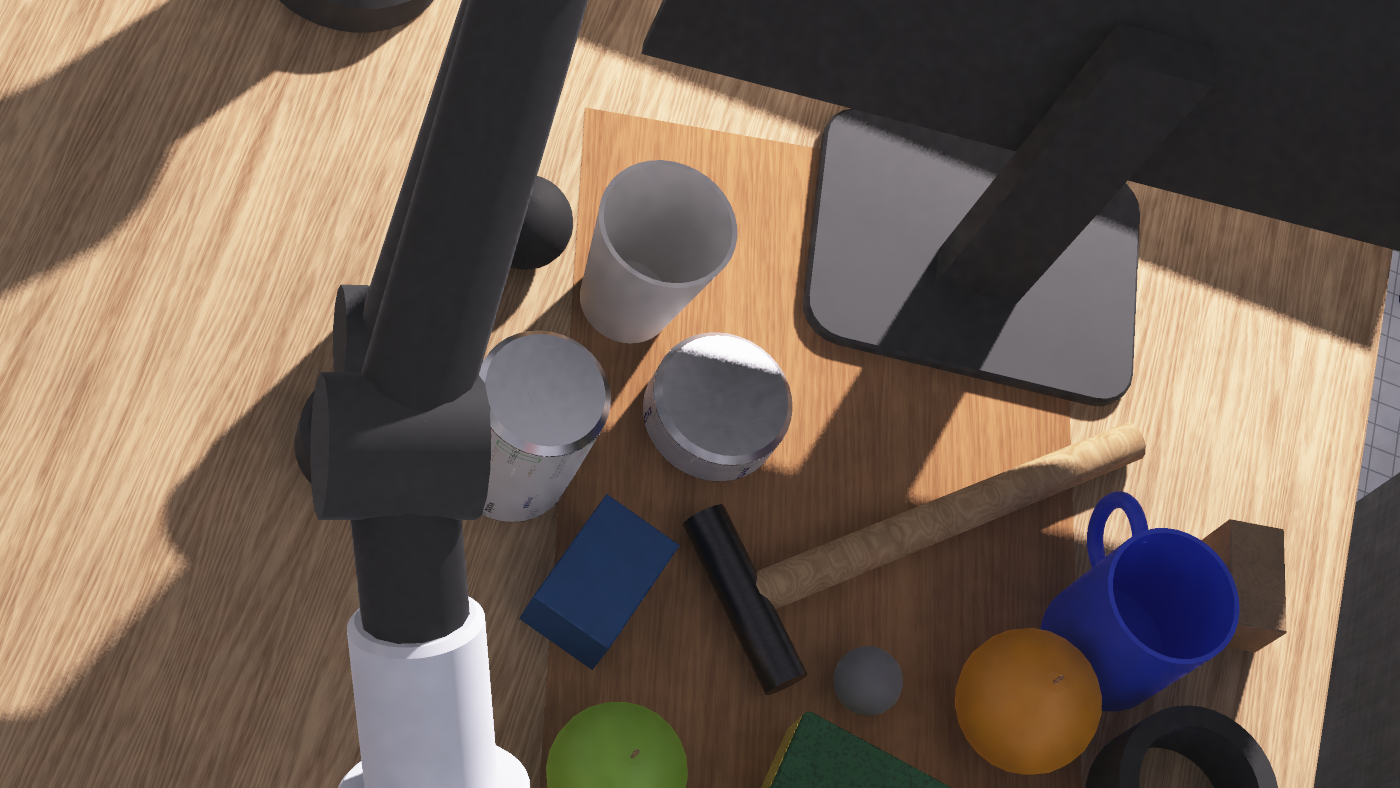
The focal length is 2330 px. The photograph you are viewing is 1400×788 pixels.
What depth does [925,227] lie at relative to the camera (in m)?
1.481

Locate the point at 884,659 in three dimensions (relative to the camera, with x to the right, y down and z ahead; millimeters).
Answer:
(105, 151, 1323)

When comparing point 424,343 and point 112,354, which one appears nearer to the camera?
point 424,343

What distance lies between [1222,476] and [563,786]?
1.639 feet

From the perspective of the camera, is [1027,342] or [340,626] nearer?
[340,626]

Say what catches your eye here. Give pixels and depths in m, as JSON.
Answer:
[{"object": "can", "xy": [717, 407], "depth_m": 1.361}, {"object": "ball", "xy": [868, 681], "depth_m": 1.314}]

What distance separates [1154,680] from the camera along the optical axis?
1.333m

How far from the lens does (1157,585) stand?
1.395m

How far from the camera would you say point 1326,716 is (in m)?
1.833

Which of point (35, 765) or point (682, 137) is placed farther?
point (682, 137)

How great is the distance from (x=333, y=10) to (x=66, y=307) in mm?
248

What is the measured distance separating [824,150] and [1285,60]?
0.331m

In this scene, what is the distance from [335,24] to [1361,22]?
60.7cm

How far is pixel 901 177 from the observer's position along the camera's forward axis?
1491 millimetres

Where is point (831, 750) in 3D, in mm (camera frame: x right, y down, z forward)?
(73, 198, 1295)

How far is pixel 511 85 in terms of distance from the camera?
31.55 inches

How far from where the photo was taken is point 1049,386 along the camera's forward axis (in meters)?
1.459

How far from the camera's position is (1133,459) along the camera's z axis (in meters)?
1.445
